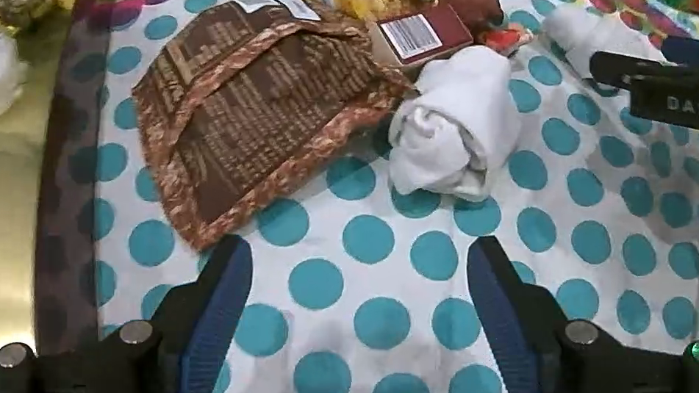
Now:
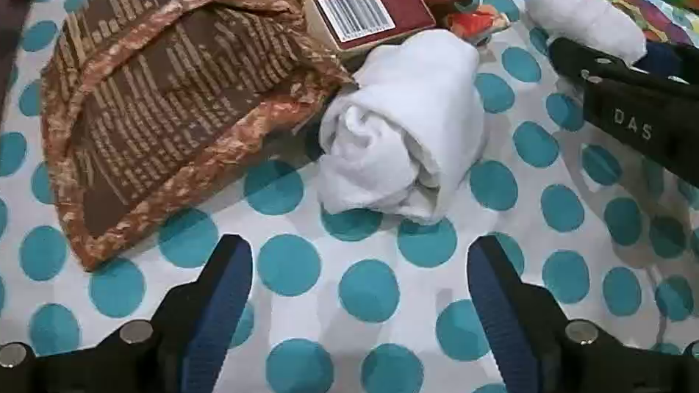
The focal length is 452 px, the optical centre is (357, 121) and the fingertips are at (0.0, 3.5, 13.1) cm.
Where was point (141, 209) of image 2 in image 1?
[249, 197]
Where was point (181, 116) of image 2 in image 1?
[283, 120]
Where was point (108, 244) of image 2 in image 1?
[220, 228]
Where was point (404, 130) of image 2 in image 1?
[458, 123]
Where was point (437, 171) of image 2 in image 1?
[485, 156]
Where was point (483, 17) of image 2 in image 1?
[511, 33]
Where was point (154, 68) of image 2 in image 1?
[257, 83]
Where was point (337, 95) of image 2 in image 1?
[403, 100]
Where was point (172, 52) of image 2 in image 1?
[271, 70]
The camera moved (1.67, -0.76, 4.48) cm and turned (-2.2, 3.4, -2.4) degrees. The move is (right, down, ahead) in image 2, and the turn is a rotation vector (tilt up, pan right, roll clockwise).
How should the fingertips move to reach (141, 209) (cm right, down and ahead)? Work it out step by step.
Same point in image 1: (249, 197)
Lens distortion: too large to triangulate
Depth by eye ≈ 14.3 cm
Right of the camera ≈ -7.5 cm
Down from the camera ≈ 3.1 cm
From the fingertips = (right, down, depth) − fingertips = (-7.5, 3.1, 14.3) − (0.0, 3.5, 13.1) = (-7.5, -0.4, 1.2) cm
Would the fingertips close on that exact spot? no
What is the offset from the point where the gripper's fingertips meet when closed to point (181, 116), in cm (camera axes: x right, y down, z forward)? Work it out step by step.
Same point in image 1: (283, 120)
Lens distortion: too large to triangulate
Depth by eye ≈ 14.7 cm
Right of the camera ≈ -6.0 cm
Down from the camera ≈ -0.2 cm
From the fingertips = (right, down, depth) − fingertips = (-6.0, -0.2, 14.7) − (0.0, 3.5, 13.1) = (-6.0, -3.7, 1.6) cm
Would the fingertips close on that exact spot? no
